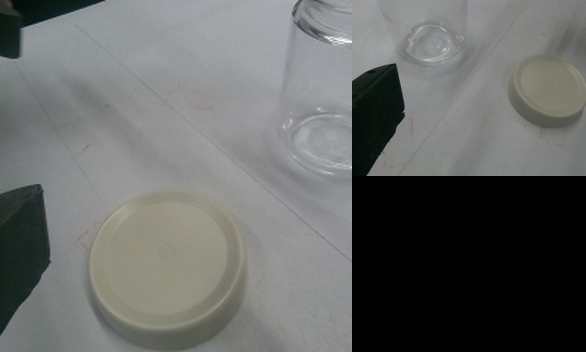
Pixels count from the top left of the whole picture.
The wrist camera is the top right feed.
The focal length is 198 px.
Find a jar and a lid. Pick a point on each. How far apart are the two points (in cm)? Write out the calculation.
Jar: at (425, 22), depth ≈ 18.5 cm
Lid: at (550, 90), depth ≈ 20.4 cm
Offset in the image plane ≈ 13.8 cm
Depth offset = 20.4 − 18.5 = 1.9 cm
Total distance = √(offset in the image plane² + depth offset²) = √(13.8² + 1.9²) = 13.9 cm
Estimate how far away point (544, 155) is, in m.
0.19
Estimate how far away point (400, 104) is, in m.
0.08
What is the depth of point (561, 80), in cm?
21.3
